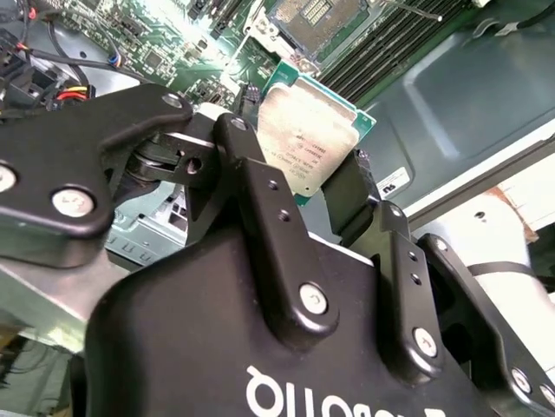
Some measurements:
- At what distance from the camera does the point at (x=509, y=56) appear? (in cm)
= 22.1
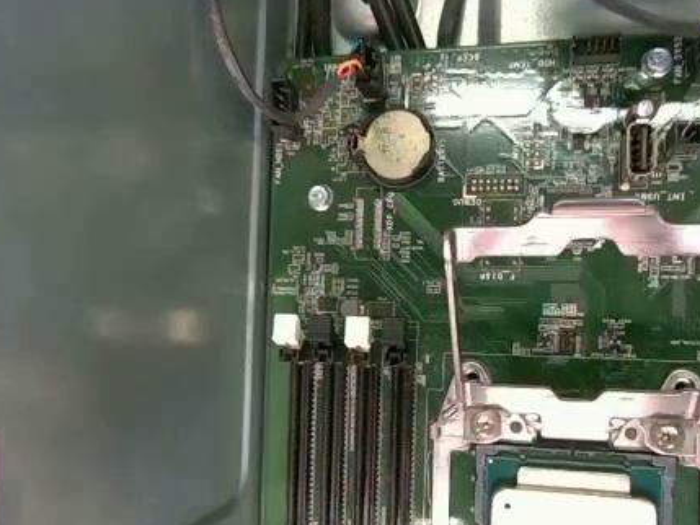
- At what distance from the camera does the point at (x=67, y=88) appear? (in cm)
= 11.9
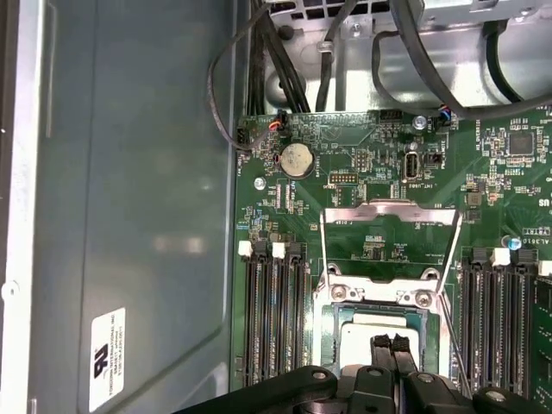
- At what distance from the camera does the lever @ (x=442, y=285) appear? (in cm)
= 18.4
